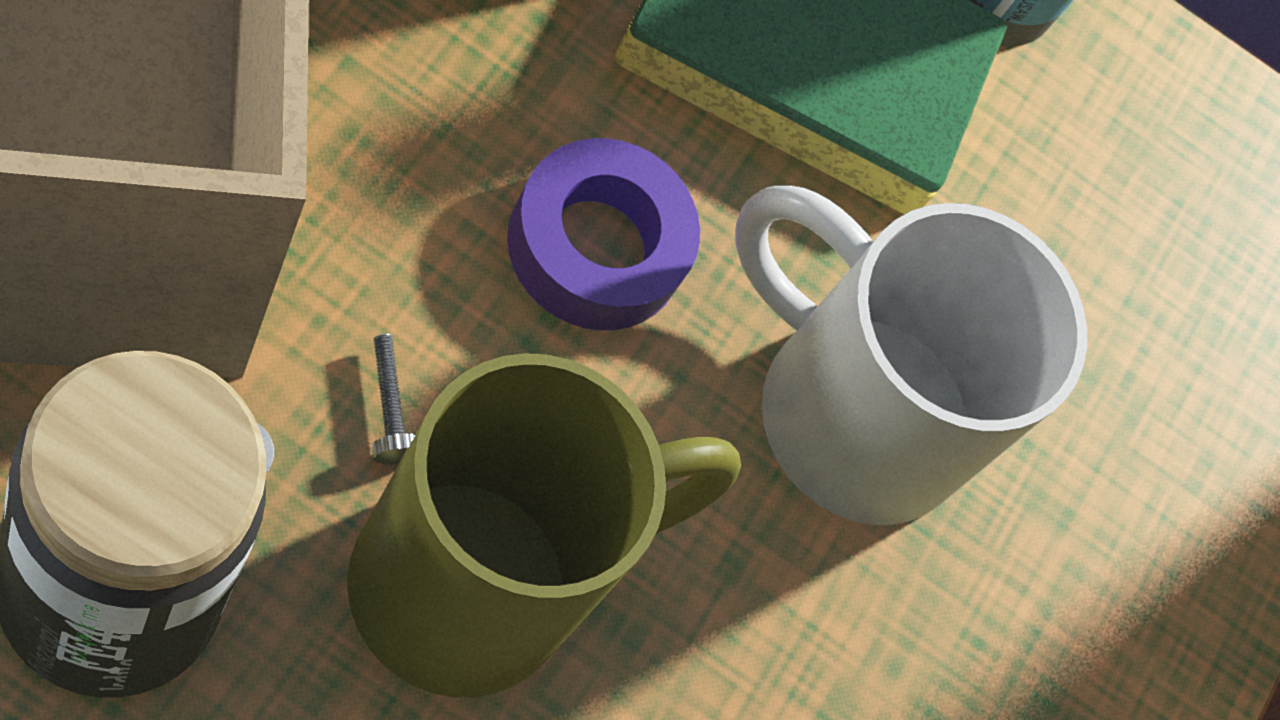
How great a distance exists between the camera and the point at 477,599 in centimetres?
60.2

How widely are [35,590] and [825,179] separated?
0.309 m

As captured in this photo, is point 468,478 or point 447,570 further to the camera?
point 468,478

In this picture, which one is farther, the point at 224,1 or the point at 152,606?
the point at 224,1

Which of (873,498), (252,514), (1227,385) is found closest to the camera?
(252,514)

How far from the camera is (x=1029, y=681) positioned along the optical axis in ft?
2.402

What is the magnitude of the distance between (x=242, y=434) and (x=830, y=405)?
194mm

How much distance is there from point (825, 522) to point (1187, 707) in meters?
0.129

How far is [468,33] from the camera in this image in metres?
0.764

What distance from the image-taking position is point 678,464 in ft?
2.069

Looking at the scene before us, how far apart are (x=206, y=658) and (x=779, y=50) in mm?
267

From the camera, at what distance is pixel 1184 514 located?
2.529 feet

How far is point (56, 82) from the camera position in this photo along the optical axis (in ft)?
2.341

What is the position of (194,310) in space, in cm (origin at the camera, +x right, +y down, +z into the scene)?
(-12.2, -1.4, 65.1)

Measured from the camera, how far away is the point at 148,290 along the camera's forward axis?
0.638 metres

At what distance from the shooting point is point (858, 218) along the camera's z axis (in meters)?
0.779

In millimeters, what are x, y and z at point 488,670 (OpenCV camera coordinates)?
(-42, 85, 653)
